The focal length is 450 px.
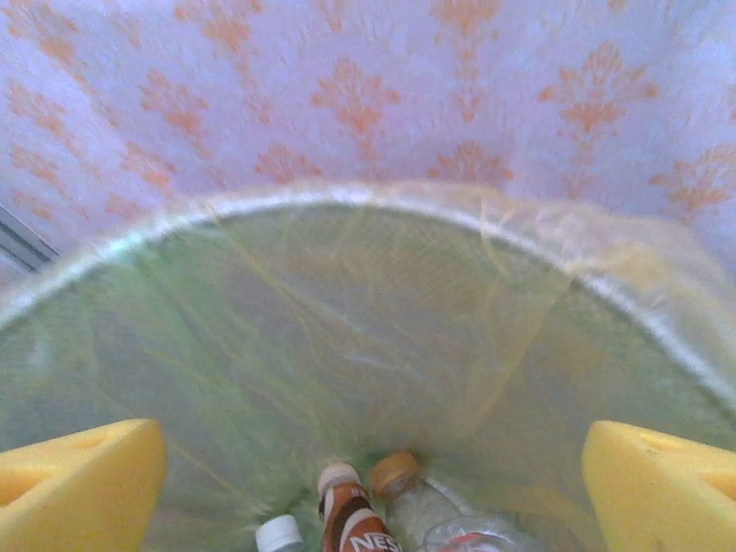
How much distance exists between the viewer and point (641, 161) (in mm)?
271

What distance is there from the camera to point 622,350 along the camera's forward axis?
0.114 metres

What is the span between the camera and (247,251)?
16.9 cm

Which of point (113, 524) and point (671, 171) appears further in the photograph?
point (671, 171)

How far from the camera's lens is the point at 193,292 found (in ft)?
0.586

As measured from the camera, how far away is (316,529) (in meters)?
0.339

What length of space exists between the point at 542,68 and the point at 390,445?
0.267 metres

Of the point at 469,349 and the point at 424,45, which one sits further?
the point at 424,45

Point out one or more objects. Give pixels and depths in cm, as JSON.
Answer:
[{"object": "bin", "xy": [483, 288], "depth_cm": 14.6}]

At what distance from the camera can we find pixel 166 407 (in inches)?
8.24

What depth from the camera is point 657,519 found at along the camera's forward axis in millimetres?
71

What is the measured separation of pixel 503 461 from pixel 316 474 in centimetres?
16.3

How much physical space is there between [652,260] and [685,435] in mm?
42

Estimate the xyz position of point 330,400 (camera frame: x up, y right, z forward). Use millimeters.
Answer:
(-77, -25, 268)

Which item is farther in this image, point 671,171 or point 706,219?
point 706,219

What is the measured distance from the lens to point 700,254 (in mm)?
320

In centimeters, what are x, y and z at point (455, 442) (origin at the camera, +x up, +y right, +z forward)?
(-10.4, 5.1, 27.3)

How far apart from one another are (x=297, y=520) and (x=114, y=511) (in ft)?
0.998
